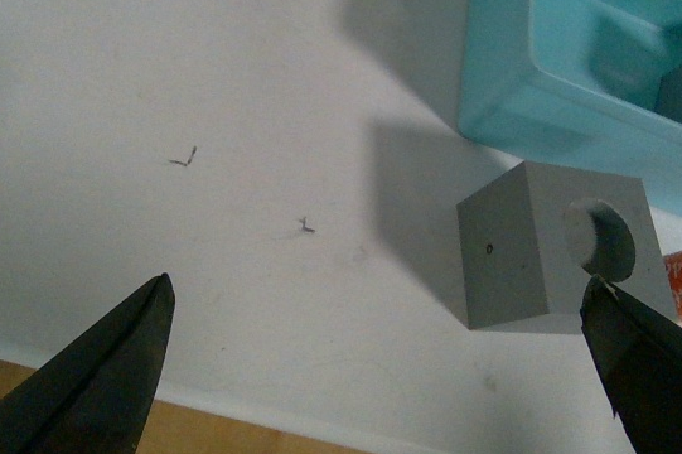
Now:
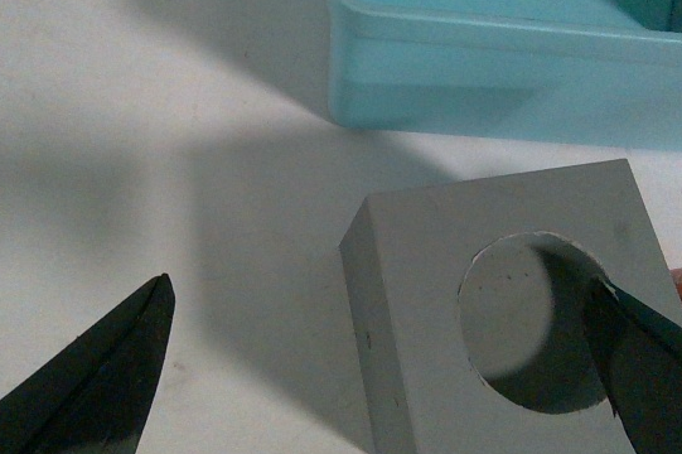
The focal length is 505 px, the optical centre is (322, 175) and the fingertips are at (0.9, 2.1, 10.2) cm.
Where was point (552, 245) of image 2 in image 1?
[601, 211]
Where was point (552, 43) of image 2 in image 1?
[619, 112]
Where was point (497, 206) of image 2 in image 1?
[582, 183]
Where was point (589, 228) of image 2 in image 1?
[621, 205]
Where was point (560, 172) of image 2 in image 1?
[611, 176]
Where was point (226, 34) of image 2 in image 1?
[399, 62]
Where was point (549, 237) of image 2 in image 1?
[603, 204]
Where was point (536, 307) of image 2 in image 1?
[589, 240]
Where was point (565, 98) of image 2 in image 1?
[605, 147]
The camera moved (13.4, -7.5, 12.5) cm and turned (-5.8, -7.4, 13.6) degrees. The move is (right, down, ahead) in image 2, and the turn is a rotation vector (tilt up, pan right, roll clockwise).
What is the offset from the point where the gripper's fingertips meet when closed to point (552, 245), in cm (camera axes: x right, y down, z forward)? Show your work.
In image 1: (601, 211)
Lens distortion: small
Corrected for the turn = (601, 211) rotated by (5.8, 7.4, -13.6) degrees = (689, 80)
Disparity in y = 80 - 245 = -165 px
Pixels from centre = 80 - 175 = -95 px
Depth = (focal length · move down - pixels from centre · move ahead) / disparity = (505 · (-7.5) - (-95) · 12.5) / (-165) = (-3787.5 - (-1187.5)) / (-165) = -2600 / (-165) = 15.8 cm
Right of the camera = (x - centre x) · depth / focal length = (552 - 322) · 15.8 / 505 = 7.2 cm
Down from the camera = (y - centre y) · depth / focal length = (245 - 175) · 15.8 / 505 = 2.2 cm
Offset = (right, down, depth) - fingertips = (7.2, 2.2, 15.8) - (0.9, 2.1, 10.2) = (6.3, 0.1, 5.6) cm
Is that point where the fingertips would close? no
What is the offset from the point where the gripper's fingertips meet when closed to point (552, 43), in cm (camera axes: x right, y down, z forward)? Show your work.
In image 1: (619, 112)
Lens distortion: small
Corrected for the turn = (619, 112) rotated by (5.8, 7.4, -13.6) degrees = (690, -34)
Disparity in x = 690 - 552 = 138 px
Pixels from centre = 690 - 322 = 368 px
Depth = (focal length · move right - pixels from centre · move ahead) / disparity = (505 · 13.4 - 368 · 12.5) / 138 = (6767 - 4600) / 138 = 2167 / 138 = 15.7 cm
Right of the camera = (x - centre x) · depth / focal length = (552 - 322) · 15.7 / 505 = 7.2 cm
Down from the camera = (y - centre y) · depth / focal length = (43 - 175) · 15.7 / 505 = -4.1 cm
Offset = (right, down, depth) - fingertips = (7.2, -4.1, 15.7) - (0.9, 2.1, 10.2) = (6.3, -6.2, 5.5) cm
Is that point where the fingertips would close? no
